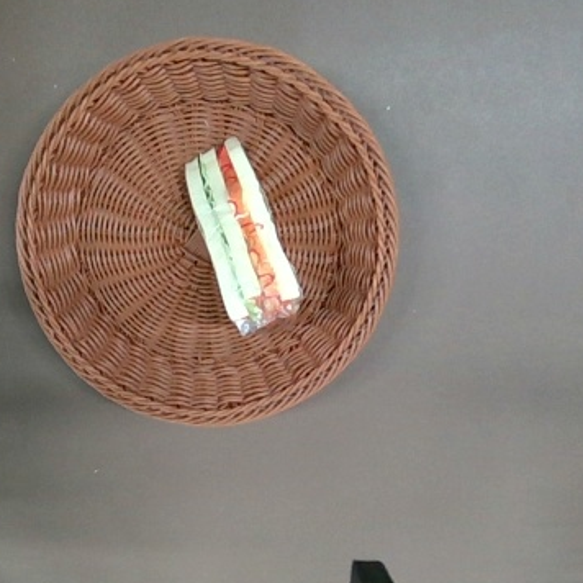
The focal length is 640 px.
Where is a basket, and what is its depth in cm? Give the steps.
Pixel: (105, 238)
Opposite edges: (207, 38), (207, 424)
Apparent size = 424 - 38 = 386 px
Physical size ~ 29.4 cm
Distance = focal length * physical size / apparent size = 640 * 29.4 / 386 = 48.7 cm
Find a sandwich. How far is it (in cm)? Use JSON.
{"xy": [241, 238], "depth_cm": 44.9}
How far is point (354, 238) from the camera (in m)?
0.509
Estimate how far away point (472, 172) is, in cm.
51.6
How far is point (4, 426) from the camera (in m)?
0.603
